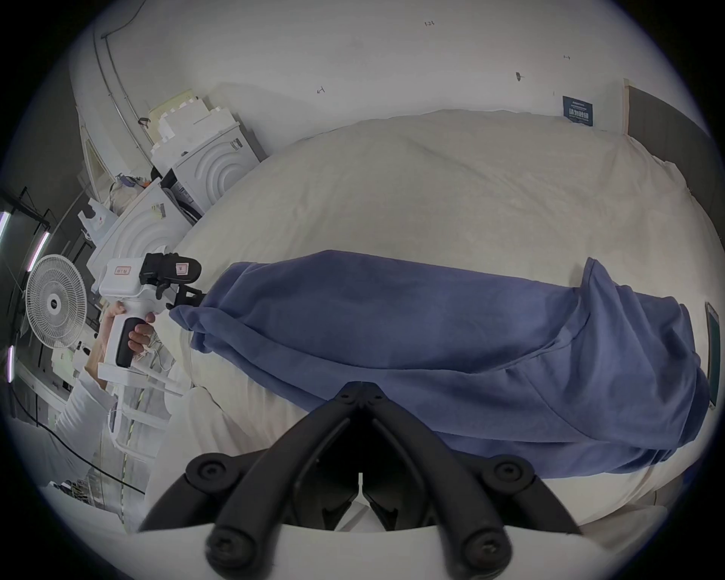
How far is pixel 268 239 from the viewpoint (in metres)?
0.37

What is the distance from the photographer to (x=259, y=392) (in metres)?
0.20

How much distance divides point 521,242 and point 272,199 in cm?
54.2

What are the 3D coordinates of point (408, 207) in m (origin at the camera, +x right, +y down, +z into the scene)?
(0.064, -0.116, 0.282)

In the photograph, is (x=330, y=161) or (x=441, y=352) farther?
(x=330, y=161)

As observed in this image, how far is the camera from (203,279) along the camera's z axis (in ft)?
1.30

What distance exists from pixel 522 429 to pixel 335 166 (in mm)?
587

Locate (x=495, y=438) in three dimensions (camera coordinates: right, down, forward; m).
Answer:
(0.089, 0.099, 0.103)

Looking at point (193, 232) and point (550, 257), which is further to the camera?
point (193, 232)

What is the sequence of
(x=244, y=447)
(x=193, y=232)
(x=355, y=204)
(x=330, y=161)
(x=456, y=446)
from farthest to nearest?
(x=193, y=232)
(x=330, y=161)
(x=355, y=204)
(x=244, y=447)
(x=456, y=446)

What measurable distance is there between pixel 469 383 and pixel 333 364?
10.8 centimetres

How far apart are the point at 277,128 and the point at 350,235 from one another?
4.483 ft

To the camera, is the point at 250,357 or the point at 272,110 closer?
the point at 250,357

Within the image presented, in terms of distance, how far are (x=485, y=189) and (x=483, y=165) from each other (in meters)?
0.08

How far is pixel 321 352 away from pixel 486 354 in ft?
0.45

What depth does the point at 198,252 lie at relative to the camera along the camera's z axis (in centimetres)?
52.4

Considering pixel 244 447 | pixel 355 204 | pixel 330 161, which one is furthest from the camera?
pixel 330 161

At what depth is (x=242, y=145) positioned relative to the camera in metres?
1.05

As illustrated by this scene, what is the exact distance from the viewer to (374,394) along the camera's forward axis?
8.7cm

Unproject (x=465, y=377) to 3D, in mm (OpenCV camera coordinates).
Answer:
(72, 61, 131)

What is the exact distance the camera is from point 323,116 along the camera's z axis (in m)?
0.94

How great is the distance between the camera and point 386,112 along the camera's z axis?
0.82 m

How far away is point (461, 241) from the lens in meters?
0.22
